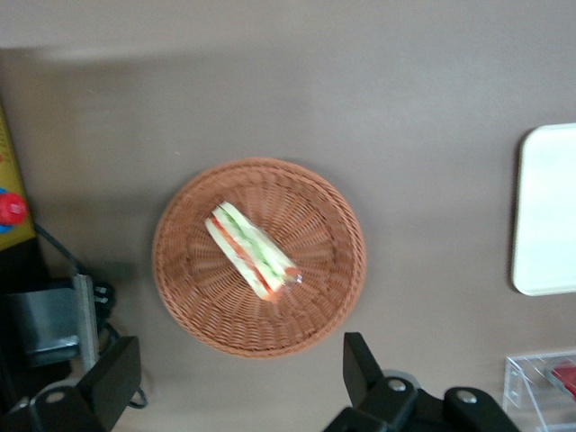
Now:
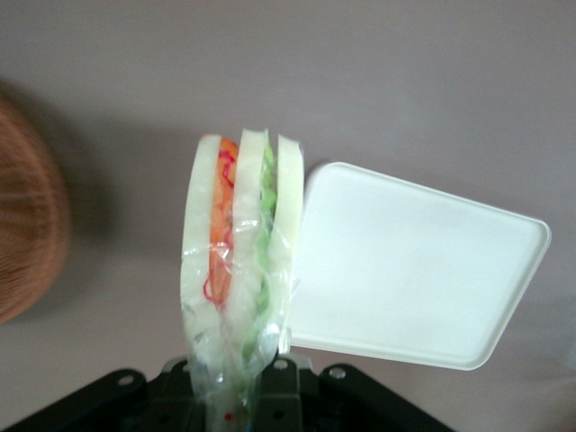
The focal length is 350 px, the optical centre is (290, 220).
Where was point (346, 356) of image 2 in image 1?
out of view
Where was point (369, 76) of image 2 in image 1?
[550, 46]
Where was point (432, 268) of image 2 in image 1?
out of view
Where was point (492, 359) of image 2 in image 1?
out of view
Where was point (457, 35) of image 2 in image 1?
out of view
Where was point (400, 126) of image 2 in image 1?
out of view
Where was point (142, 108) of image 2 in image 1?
[381, 141]
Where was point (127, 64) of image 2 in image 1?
[364, 114]
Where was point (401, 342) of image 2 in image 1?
out of view
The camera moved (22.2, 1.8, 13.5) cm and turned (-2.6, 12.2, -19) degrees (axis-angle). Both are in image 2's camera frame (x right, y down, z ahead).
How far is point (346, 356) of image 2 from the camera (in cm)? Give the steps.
Same point in image 1: out of view, so can't triangulate
Estimated depth ≈ 52.7 cm
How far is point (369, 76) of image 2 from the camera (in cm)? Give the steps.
Same point in image 1: (550, 46)
Lens distortion: small
Without the rotation = (550, 46) rotated by (2.6, -12.2, 19) degrees = (491, 123)
Parallax in x = 491 - 369 = 122 px
Pixels from centre = 491 - 290 = 201 px
Depth = (focal length × move right - pixels from centre × move ahead) / parallax = (350 × 22.2 - 201 × 13.5) / 122 = (7770 - 2713.5) / 122 = 5056.5 / 122 = 41.4 cm
